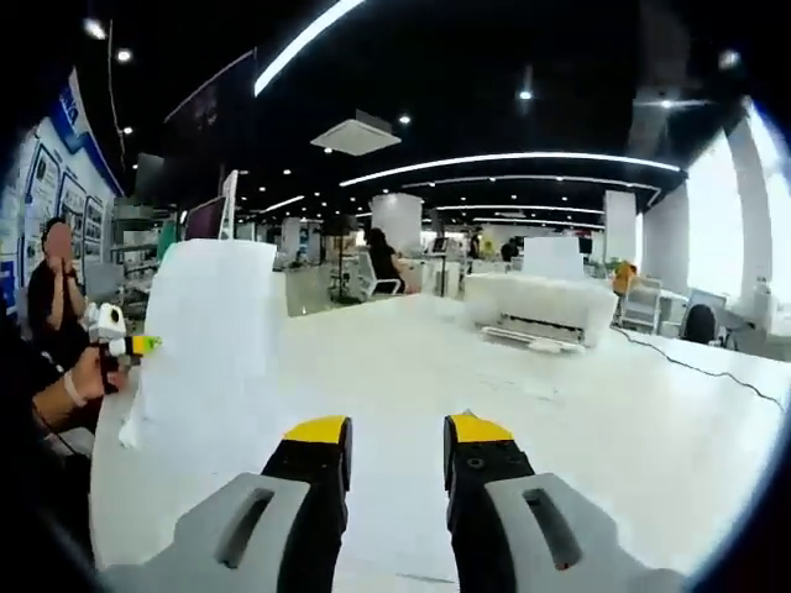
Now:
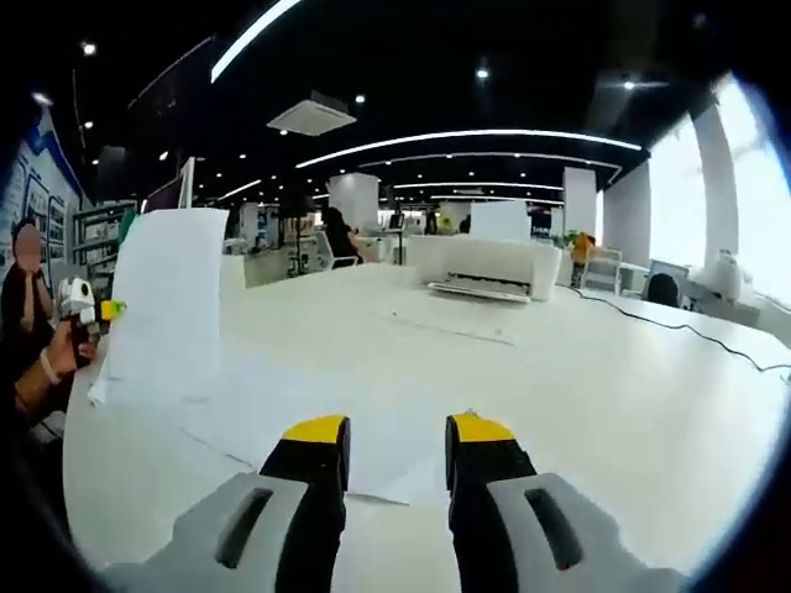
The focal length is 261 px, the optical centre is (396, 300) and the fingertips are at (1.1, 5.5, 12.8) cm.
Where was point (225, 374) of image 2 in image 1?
[259, 414]
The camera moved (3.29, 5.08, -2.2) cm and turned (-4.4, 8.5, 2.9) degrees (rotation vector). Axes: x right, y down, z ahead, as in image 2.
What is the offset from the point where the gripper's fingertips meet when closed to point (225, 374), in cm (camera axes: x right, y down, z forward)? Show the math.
Match in image 1: (259, 414)
Lens distortion: too large to triangulate
Depth by eye ≈ 26.5 cm
Right of the camera ≈ -21.4 cm
Down from the camera ≈ 9.4 cm
From the fingertips = (right, down, depth) - fingertips = (-21.4, 9.4, 26.5) - (1.1, 5.5, 12.8) = (-22.5, 3.9, 13.7) cm
Between the fingers? no
